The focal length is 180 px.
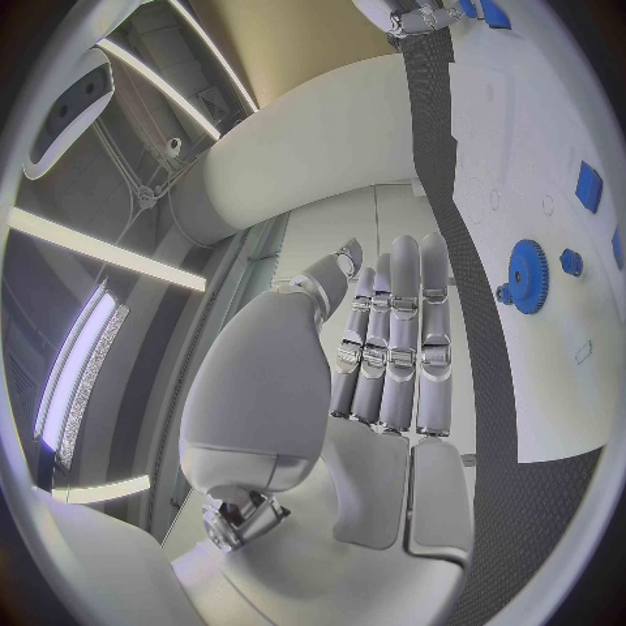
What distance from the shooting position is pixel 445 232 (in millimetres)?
352

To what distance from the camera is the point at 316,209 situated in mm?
1569

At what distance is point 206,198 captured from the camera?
136.0 centimetres

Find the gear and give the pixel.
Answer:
[526,274]

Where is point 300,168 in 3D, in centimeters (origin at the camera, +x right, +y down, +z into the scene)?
(-11.1, -84.3, 112.4)

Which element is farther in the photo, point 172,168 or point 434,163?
point 172,168

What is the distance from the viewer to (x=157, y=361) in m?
1.331

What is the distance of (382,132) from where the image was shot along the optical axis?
2.698 feet

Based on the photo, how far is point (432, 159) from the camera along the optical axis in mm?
328

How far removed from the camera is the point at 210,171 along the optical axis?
122.6 centimetres

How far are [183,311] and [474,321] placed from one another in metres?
2.181

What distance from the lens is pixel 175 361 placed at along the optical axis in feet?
4.211

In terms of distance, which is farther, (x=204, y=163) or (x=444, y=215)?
(x=204, y=163)

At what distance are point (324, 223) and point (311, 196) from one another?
0.219 meters

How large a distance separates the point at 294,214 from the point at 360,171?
0.788m

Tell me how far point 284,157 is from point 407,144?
82.9cm

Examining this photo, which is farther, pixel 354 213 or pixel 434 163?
pixel 354 213

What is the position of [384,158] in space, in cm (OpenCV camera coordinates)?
(44.6, -81.9, 94.9)
